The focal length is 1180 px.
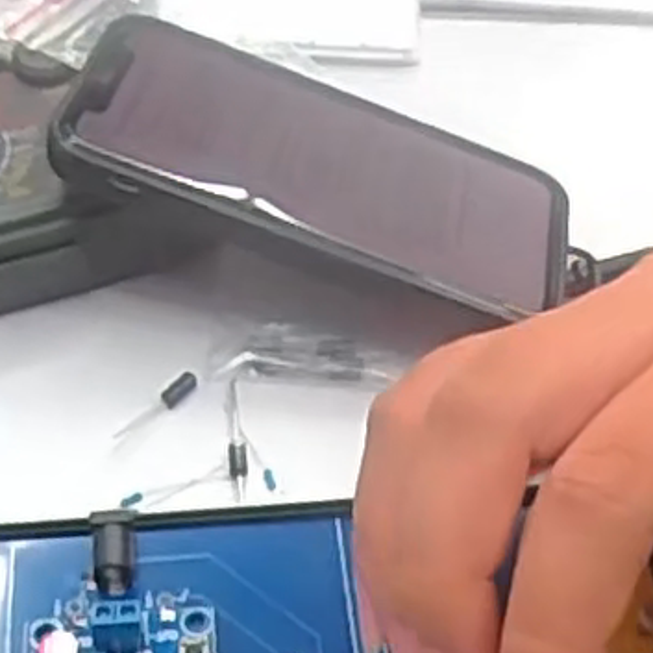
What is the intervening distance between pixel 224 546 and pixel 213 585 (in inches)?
0.40

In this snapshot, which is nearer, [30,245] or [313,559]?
[313,559]

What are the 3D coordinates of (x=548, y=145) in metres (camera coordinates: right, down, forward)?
(0.094, -0.076, 0.508)

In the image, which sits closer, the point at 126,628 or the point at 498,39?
the point at 126,628

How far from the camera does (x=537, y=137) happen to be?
19.90 inches

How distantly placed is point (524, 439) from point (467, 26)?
0.311m

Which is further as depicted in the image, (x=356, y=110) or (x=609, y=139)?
(x=609, y=139)

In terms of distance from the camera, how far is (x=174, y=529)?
267 mm

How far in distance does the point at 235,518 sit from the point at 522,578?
10.7 cm

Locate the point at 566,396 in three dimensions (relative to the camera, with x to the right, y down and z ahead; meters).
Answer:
(0.037, 0.011, 0.183)

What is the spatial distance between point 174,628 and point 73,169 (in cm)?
13.5

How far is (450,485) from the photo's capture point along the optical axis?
0.180m

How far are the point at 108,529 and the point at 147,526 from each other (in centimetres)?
1.4

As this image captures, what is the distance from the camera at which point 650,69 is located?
481mm

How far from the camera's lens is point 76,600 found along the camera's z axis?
0.831ft

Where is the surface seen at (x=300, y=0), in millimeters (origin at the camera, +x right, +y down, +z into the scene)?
(-11, -133, 498)

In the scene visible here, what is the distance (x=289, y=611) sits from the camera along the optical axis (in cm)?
25.3

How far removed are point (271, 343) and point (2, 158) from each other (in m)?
0.094

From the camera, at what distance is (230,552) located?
26.3cm

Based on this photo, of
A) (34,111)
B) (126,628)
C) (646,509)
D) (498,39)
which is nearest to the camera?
(646,509)

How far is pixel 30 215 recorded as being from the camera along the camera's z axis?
33.6 centimetres

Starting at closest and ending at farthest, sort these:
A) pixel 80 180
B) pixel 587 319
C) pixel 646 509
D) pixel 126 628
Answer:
pixel 646 509
pixel 587 319
pixel 126 628
pixel 80 180

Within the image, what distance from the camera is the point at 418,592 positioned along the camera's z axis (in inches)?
7.13
